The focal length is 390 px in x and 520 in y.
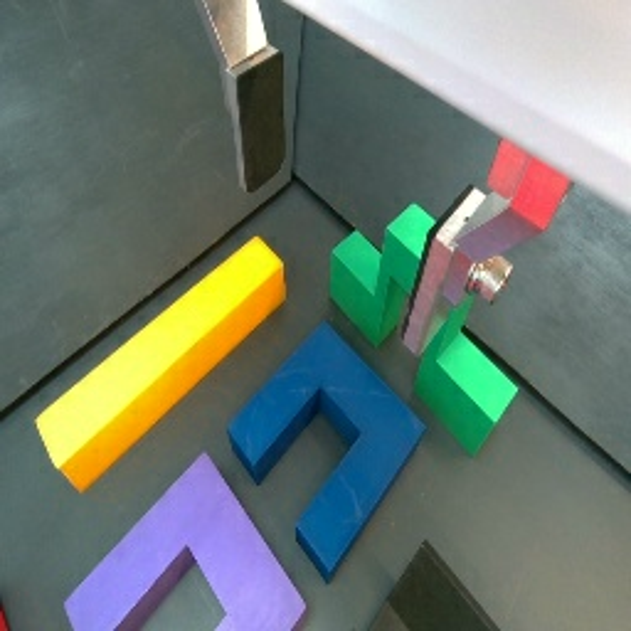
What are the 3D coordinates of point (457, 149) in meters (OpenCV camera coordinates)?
(0.132, -0.112, 0.339)

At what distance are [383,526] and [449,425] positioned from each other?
8.0cm

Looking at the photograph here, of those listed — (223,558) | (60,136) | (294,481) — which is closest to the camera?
(223,558)

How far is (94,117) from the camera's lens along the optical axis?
32.0 cm

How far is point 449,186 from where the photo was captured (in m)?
0.343

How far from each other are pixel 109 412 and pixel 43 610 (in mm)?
98

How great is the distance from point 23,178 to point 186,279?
0.453ft

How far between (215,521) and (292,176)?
0.296 metres

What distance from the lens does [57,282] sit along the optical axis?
1.024 feet

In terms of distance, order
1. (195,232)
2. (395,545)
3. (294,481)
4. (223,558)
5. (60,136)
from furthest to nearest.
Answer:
(195,232) → (60,136) → (294,481) → (395,545) → (223,558)

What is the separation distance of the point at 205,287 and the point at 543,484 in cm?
28.2

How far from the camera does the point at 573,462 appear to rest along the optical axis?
0.948ft

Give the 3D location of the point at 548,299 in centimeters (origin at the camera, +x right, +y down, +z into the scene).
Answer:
(19.1, -1.1, 30.4)

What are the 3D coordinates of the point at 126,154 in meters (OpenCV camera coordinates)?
(-0.158, -0.108, 0.335)

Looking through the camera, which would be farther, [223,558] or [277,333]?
[277,333]

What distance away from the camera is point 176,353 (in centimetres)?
28.7

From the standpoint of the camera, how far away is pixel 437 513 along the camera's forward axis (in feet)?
0.890

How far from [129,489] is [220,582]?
9.8cm

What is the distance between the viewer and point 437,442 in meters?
0.296

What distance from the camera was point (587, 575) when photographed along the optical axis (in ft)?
0.833

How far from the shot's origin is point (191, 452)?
29.1 cm

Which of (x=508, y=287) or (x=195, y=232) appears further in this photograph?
(x=195, y=232)
